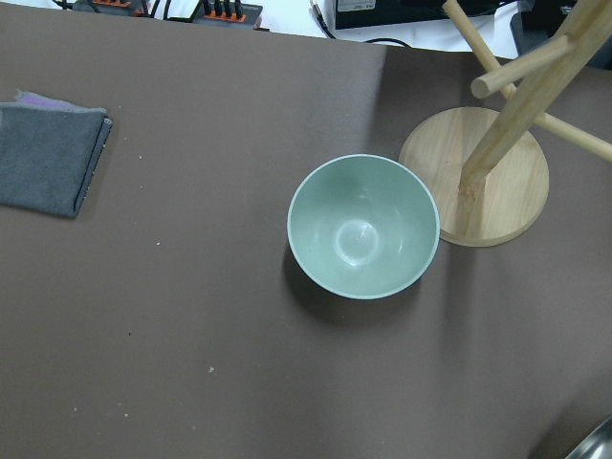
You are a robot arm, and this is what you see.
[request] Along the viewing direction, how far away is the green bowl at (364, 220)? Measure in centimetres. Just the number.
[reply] 44.2
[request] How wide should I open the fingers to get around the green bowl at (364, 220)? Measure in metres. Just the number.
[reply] 0.135
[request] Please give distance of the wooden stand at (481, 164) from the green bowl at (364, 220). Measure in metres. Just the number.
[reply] 0.120
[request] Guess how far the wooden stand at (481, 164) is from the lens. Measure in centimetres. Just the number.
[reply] 40.6
